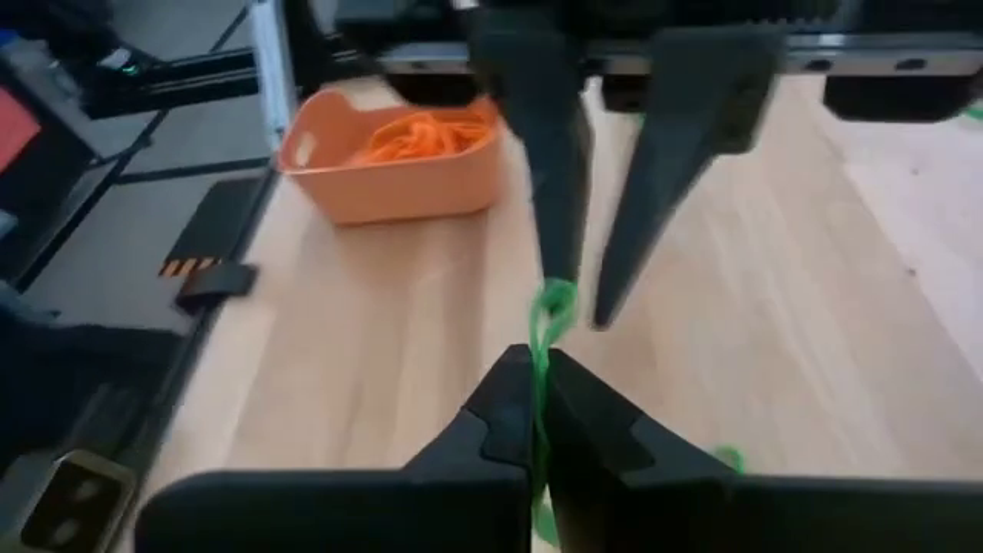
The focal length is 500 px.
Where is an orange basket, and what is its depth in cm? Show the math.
Location: (449, 185)
Endpoints: (278, 154), (502, 167)
Size in the image = √((502 − 278)² + (167 − 154)²) = 224 px
Actual size ≈ 15.5 cm
Distance = focal length × actual size / size in the image = 500 × 15.5 / 224 = 34.6 cm
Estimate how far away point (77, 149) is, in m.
2.037
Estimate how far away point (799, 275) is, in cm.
27.7
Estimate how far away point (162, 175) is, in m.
2.011
